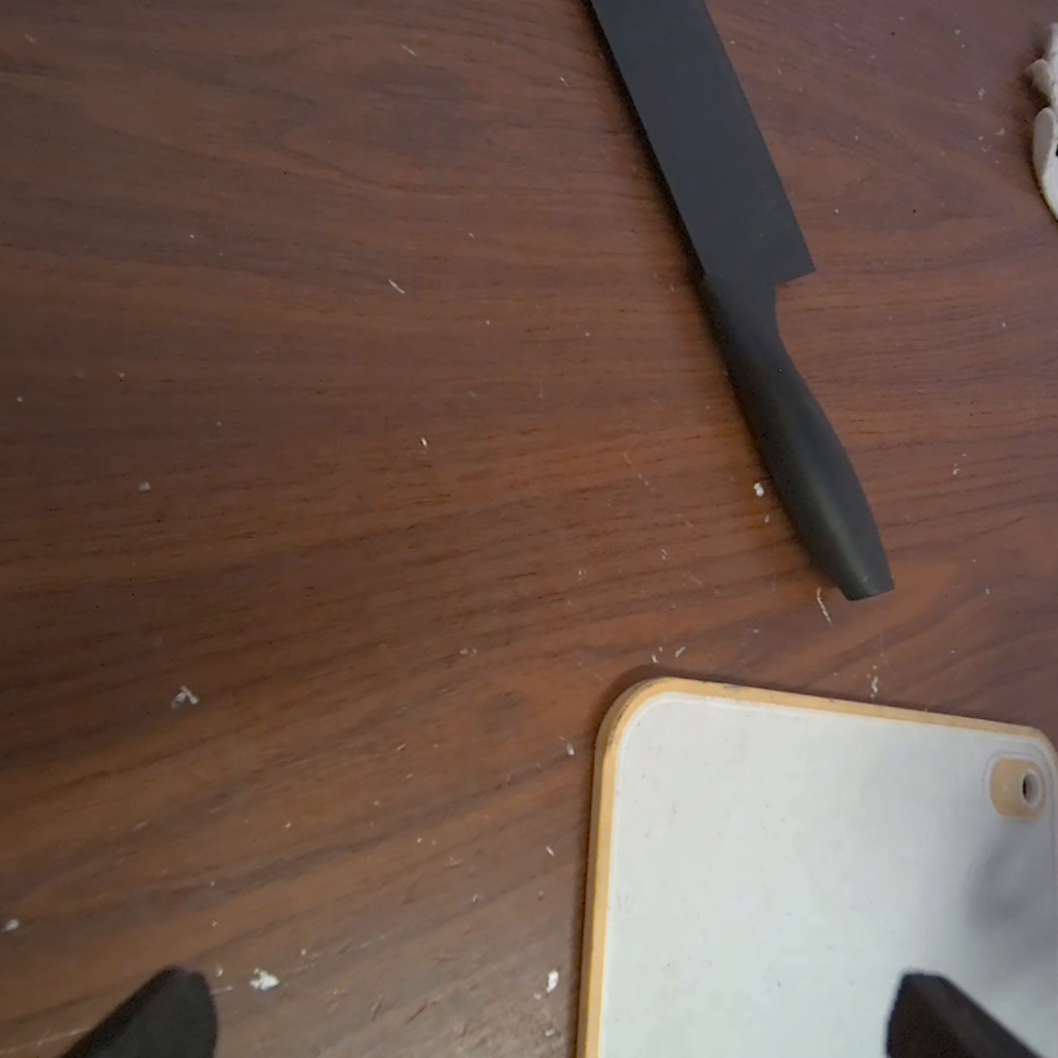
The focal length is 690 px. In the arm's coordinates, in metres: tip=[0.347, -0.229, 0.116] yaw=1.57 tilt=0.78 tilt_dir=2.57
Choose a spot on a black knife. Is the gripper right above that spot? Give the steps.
Black knife: at (708, 145)
Where the gripper would land: (380, 855)
Gap right in the picture ≈ 0.110 m
Gap up in the picture ≈ 0.224 m
Picture right, in the arm's axes = (cos(yaw), sin(yaw)) = (cos(1.57), sin(1.57)) = (0.001, 1.000)
Picture up, in the arm's axes = (-sin(yaw), cos(yaw)) = (-1.000, 0.001)
Move = gap right × picture right + gap up × picture up = 0.110 × (0.001, 1.000) + 0.224 × (-1.000, 0.001) = (-0.224, 0.110) m
Target = tip + move = (0.347, -0.229) + (-0.224, 0.110) = (0.123, -0.119) m
Length of the move = √((-0.224)² + 0.110²) = 0.250 m
Lined up (within 0.02 m)? 0.250 ≥ 0.02, so no
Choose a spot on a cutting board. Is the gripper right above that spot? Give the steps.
Cutting board: at (824, 845)
Where the gripper would land: (380, 855)
Gap right in the picture ≈ 0.159 m
Gap up in the picture ≈ -0.012 m
Picture right, in the arm's axes = (cos(yaw), sin(yaw)) = (cos(1.57), sin(1.57)) = (0.001, 1.000)
Picture up, in the arm's axes = (-sin(yaw), cos(yaw)) = (-1.000, 0.001)
Move = gap right × picture right + gap up × picture up = 0.159 × (0.001, 1.000) + (-0.012) × (-1.000, 0.001) = (0.012, 0.159) m
Target = tip + move = (0.347, -0.229) + (0.012, 0.159) = (0.359, -0.070) m
Length of the move = √(0.012² + 0.159²) = 0.159 m
Lined up (within 0.02 m)? 0.159 ≥ 0.02, so no
